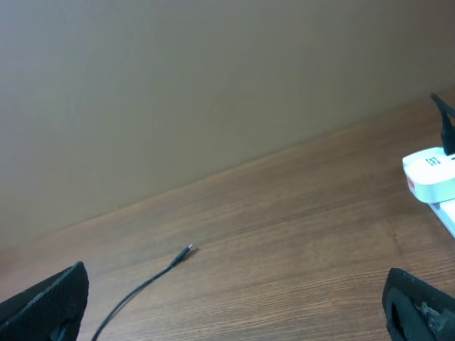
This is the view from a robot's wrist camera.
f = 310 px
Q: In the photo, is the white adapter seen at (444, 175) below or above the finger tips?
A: Above.
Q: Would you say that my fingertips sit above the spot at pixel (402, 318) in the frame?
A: Yes.
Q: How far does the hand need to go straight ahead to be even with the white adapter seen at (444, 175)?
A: 19 centimeters.
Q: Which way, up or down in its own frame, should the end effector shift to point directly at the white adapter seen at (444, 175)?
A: Down.
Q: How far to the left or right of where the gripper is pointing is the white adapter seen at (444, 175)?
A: Right by 19 centimeters.
